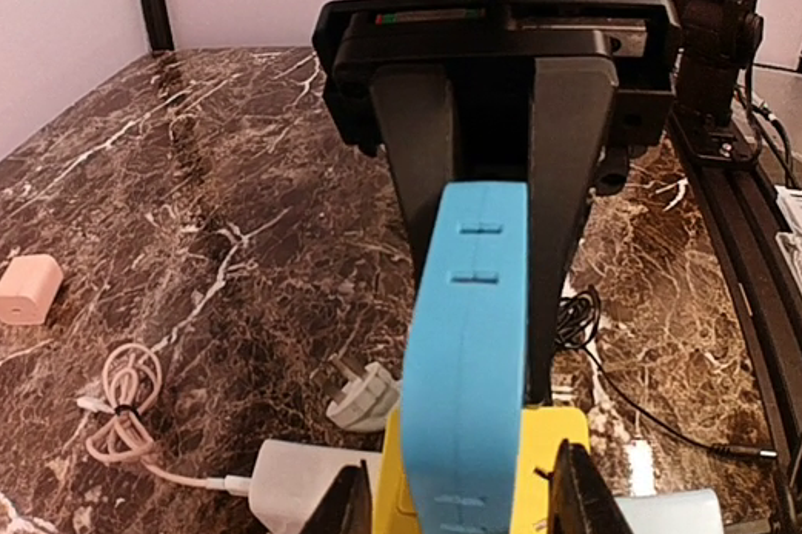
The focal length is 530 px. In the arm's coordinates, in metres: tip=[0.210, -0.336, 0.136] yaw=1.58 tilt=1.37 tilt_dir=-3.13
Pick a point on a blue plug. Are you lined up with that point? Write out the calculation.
Blue plug: pixel (468, 419)
Where the gripper would land if lowered straight down: (434, 485)
Gap right in the image ≈ 0.005 m
Gap up in the image ≈ -0.007 m, ignoring height (the point only appears above the landing spot because of the viewpoint)
Image right, in the arm's axes = (cos(yaw), sin(yaw)) = (cos(1.58), sin(1.58)) = (-0.009, 1.000)
Image up, in the arm's axes = (-sin(yaw), cos(yaw)) = (-1.000, -0.009)
Move = gap right · image right + gap up · image up = 0.005 · (-0.009, 1.000) + (-0.007) · (-1.000, -0.009) = (0.007, 0.005) m
New position = tip + move = (0.210, -0.336) + (0.007, 0.005) = (0.217, -0.331) m
Length of the move = √(0.007² + 0.005²) = 0.009 m
Lined up (within 0.02 m)? 0.009 < 0.02, so yes
